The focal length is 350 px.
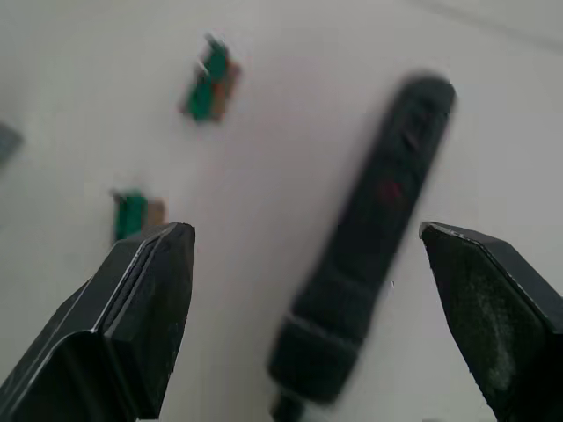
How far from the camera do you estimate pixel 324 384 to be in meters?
0.144

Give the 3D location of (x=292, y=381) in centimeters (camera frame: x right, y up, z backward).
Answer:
(0.5, -7.4, -14.7)

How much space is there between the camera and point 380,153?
0.613ft

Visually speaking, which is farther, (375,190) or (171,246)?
(375,190)

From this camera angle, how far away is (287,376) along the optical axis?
0.485 ft

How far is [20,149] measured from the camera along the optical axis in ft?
0.721

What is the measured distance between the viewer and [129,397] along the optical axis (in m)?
0.061

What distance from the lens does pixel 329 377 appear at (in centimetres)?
14.5

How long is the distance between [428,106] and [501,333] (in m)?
0.153

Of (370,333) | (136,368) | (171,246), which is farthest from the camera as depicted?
(370,333)

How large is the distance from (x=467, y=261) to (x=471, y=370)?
25mm

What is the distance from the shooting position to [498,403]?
0.068 metres

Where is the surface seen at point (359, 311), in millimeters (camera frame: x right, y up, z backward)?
(35, -46, -154)

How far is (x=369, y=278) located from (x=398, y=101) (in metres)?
0.105

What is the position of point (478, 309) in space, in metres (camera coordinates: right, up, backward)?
(0.042, -0.021, -0.073)

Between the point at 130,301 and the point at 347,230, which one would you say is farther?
the point at 347,230

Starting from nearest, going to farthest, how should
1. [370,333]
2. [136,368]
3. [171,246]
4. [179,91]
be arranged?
1. [136,368]
2. [171,246]
3. [370,333]
4. [179,91]

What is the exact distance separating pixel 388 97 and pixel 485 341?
0.171m

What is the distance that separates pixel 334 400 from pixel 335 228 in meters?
0.081

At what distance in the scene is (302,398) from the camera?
0.477 ft

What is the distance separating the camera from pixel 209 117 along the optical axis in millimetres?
207

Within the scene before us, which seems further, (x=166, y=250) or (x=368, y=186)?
(x=368, y=186)
